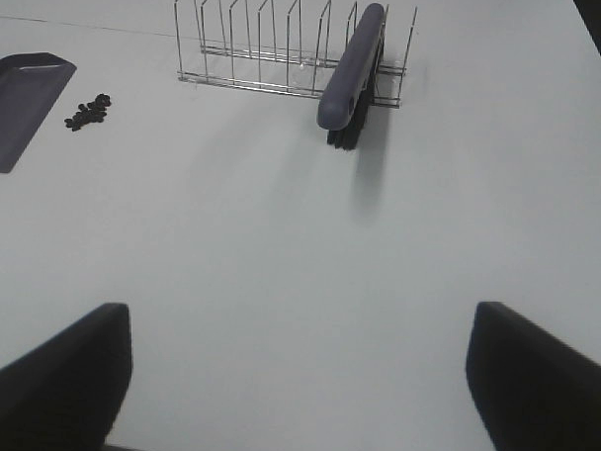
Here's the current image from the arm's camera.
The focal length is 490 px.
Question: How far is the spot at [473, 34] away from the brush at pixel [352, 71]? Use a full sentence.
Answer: The actual distance between the spot at [473, 34] and the brush at pixel [352, 71] is close to 43 centimetres.

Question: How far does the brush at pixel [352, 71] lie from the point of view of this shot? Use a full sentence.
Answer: From the look of it, the brush at pixel [352, 71] is 45 centimetres from the camera.

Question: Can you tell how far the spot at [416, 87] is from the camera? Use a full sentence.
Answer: From the lens, the spot at [416, 87] is about 67 centimetres away.

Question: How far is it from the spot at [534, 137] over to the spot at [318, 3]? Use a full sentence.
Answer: Going straight from the spot at [534, 137] to the spot at [318, 3] covers 44 centimetres.

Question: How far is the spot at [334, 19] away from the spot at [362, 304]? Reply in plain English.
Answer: Straight-line distance, the spot at [334, 19] to the spot at [362, 304]: 55 centimetres.

